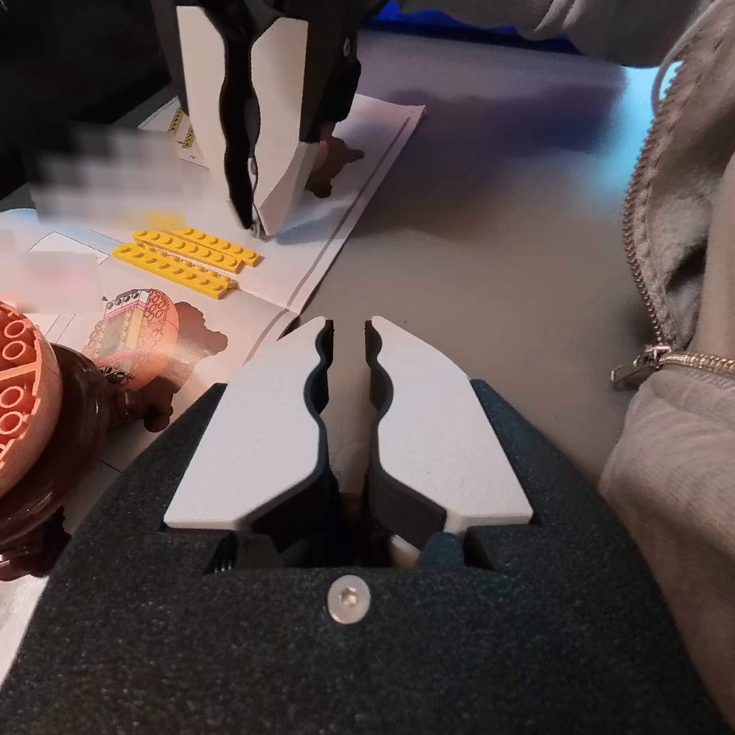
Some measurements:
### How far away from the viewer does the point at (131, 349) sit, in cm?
17 centimeters.

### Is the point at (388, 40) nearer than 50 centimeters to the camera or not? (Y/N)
Y

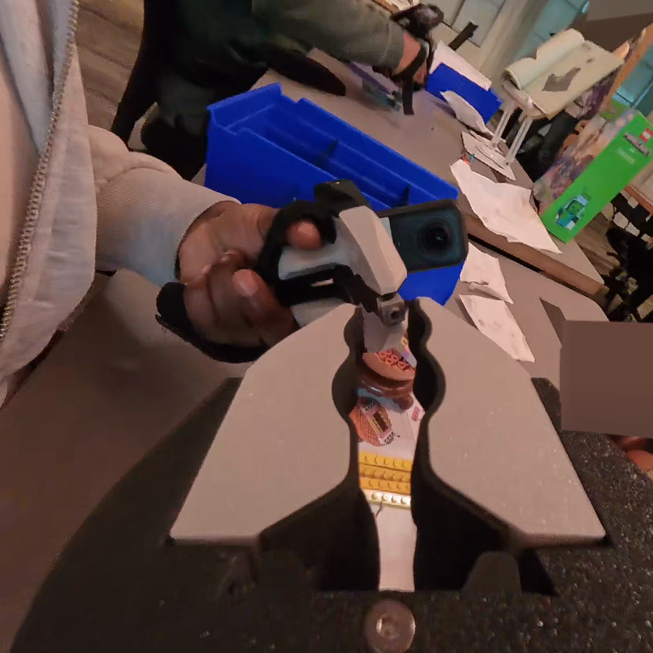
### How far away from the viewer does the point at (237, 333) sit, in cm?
23 centimeters.

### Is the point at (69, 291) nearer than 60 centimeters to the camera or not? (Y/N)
Y

